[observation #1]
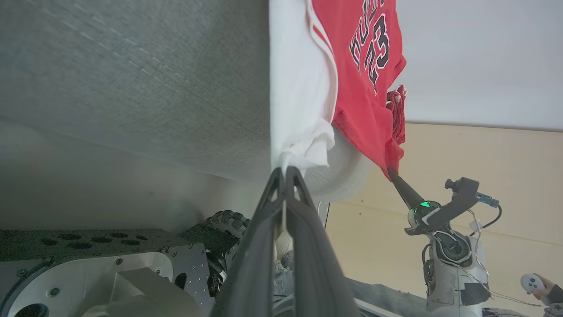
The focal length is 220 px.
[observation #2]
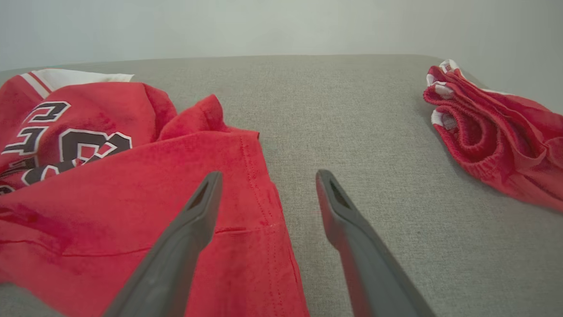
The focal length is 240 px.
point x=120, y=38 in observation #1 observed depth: 81 mm
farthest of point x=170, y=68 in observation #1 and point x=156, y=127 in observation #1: Point x=156, y=127 in observation #1
